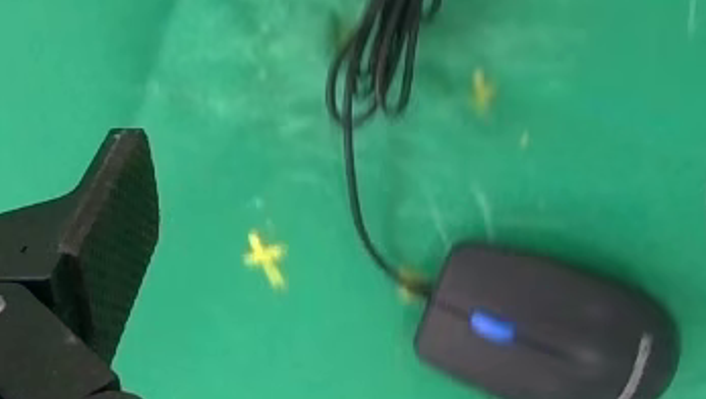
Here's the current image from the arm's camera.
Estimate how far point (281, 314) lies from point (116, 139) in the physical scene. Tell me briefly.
It's about 7.6 in.
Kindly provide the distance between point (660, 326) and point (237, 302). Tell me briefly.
They're about 6.1 in apart.
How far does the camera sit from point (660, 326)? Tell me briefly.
13.0 in from the camera.
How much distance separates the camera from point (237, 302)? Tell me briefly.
12.5 in from the camera.
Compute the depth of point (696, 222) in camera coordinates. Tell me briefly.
Approximately 13.9 in.
